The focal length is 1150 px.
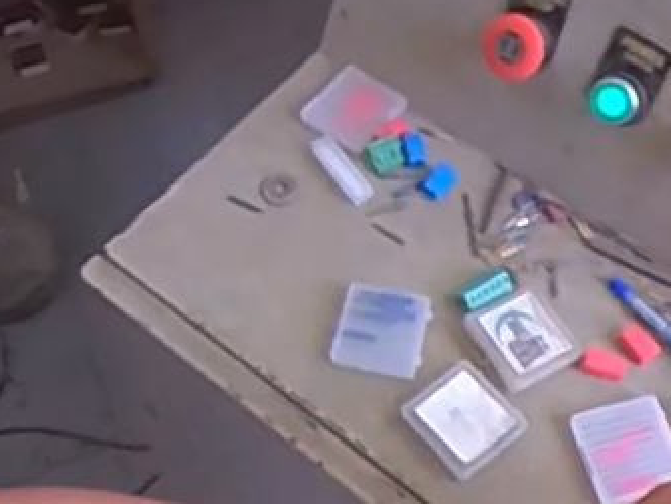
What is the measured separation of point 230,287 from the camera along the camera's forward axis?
725mm

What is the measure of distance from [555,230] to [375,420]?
0.17 m

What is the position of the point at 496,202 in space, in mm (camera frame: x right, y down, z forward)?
(105, -32, 746)

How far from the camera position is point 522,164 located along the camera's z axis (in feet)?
2.46

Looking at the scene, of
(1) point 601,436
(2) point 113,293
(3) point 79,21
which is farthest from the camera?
(3) point 79,21

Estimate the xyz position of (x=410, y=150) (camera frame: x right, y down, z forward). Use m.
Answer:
(0.049, -0.067, 0.762)

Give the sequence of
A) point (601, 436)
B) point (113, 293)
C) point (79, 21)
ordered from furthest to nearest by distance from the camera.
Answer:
point (79, 21) > point (113, 293) > point (601, 436)

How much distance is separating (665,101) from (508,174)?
0.383ft

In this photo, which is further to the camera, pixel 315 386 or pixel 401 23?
pixel 401 23

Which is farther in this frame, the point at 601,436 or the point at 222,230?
the point at 222,230

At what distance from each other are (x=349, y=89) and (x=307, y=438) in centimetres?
24.9

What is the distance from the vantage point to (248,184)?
2.496 ft

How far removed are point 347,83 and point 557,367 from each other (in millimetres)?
249

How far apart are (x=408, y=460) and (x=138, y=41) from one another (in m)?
1.47

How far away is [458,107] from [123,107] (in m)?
1.32

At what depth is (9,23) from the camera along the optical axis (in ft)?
6.66

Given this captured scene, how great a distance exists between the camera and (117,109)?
199.0 cm

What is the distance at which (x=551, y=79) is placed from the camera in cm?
72.2

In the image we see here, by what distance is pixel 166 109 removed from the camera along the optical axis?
6.534 ft

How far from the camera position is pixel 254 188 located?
75.9 centimetres

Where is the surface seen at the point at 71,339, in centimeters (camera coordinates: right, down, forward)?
(-41.0, 13.6, 180.3)

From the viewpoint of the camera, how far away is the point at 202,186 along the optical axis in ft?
2.51

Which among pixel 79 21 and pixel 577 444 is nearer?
pixel 577 444
